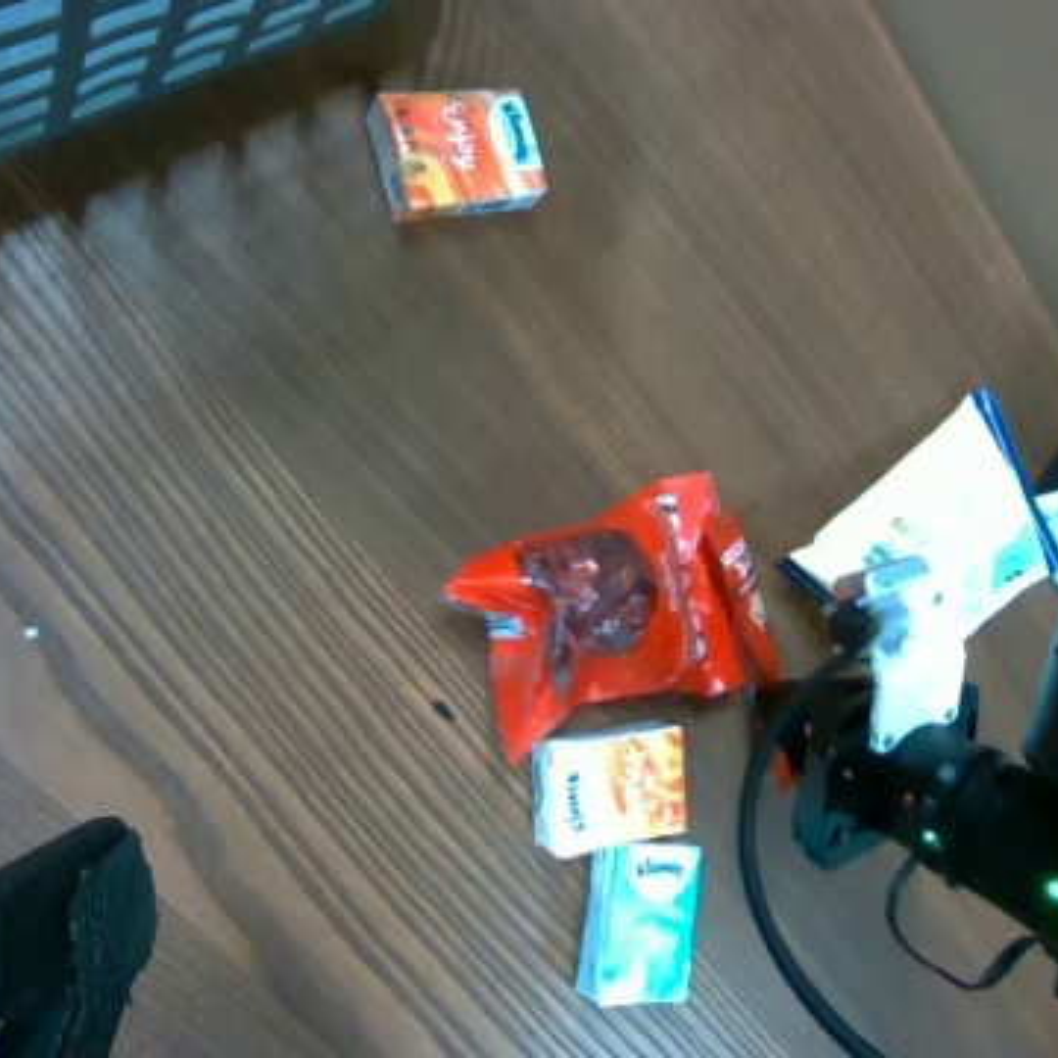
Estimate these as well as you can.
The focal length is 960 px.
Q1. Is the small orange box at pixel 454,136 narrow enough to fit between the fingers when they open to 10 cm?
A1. yes

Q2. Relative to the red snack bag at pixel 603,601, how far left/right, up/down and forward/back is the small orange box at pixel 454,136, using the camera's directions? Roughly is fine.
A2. 7 cm to the left, 21 cm up, 0 cm forward

